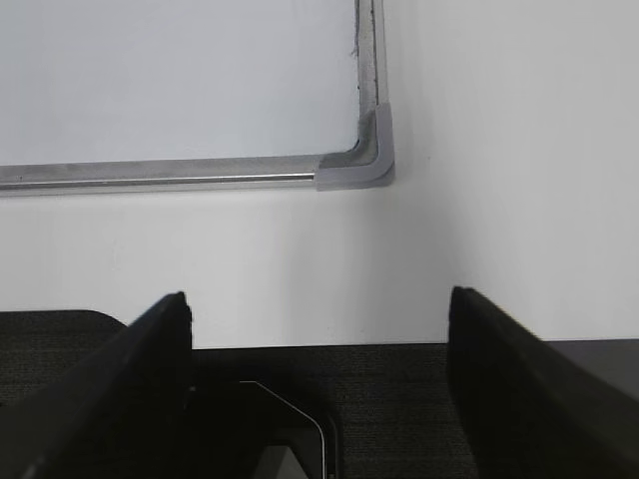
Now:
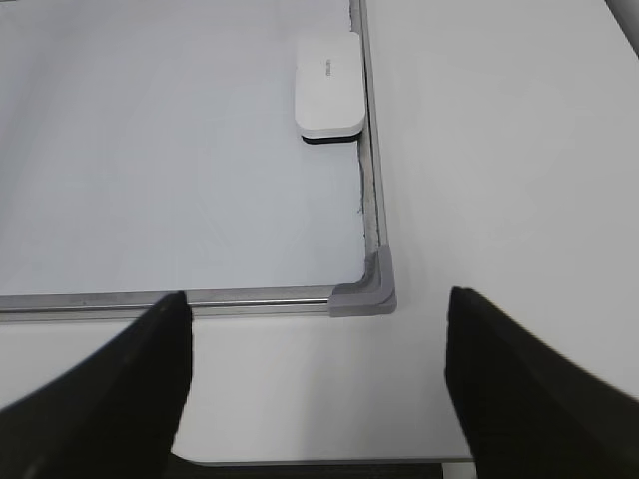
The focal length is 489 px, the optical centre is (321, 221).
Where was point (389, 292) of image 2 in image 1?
[388, 165]
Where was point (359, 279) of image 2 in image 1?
[352, 147]
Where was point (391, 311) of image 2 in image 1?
[390, 183]
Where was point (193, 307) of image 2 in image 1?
[152, 183]
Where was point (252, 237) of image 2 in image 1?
[216, 89]
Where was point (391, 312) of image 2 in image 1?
[390, 184]
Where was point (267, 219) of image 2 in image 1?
[234, 64]
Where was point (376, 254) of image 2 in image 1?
[373, 115]
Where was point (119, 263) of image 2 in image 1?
[54, 126]
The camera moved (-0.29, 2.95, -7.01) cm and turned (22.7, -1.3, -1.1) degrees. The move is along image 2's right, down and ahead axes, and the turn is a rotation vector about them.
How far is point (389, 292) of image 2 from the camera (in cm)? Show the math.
Same point in image 1: (388, 165)
Lens distortion: small
Without the rotation = (388, 165) rotated by (-22.7, 1.3, 1.1) degrees = (401, 364)
Disparity in y = 364 − 292 = 72 px
Pixels from centre = 364 − 221 = 143 px
Depth = (focal length × move down − pixels from centre × move ahead) / disparity = (489 × 2.95 − 143 × (-7.01)) / 72 = (1442.55 − (-1002.43)) / 72 = 2444.98 / 72 = 34.0 cm
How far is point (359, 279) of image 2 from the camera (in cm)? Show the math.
Same point in image 1: (352, 147)
Lens distortion: small
Without the rotation = (352, 147) rotated by (-22.7, 1.3, 1.1) degrees = (364, 345)
Disparity in y = 345 − 279 = 66 px
Pixels from centre = 345 − 221 = 124 px
Depth = (focal length × move down − pixels from centre × move ahead) / disparity = (489 × 2.95 − 124 × (-7.01)) / 66 = (1442.55 − (-869.24)) / 66 = 2311.79 / 66 = 35.0 cm
